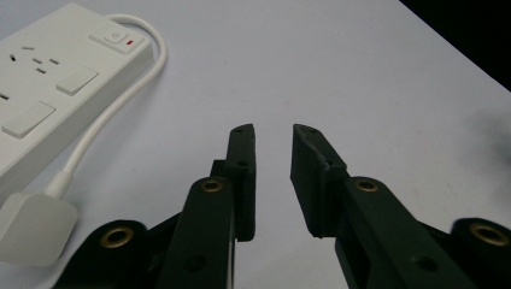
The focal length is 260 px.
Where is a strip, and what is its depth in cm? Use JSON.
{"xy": [54, 90], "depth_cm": 19.2}
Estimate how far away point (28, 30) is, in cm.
21.5
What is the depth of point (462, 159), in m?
0.304
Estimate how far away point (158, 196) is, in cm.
19.2
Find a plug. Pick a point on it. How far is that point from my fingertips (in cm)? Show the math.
Where the fingertips would meet: at (277, 162), depth ≈ 11.4 cm
Plug: at (30, 229), depth ≈ 14.0 cm
Ahead = object depth - fingertip depth = 14.0 - 11.4 = 2.6 cm
Right of the fingertips ≈ -13.1 cm
Down from the fingertips ≈ 3.8 cm
Distance = sqrt(ahead^2 + right^2 + down^2) = sqrt(2.6^2 + (-13.1)^2 + 3.8^2) = 13.9 cm
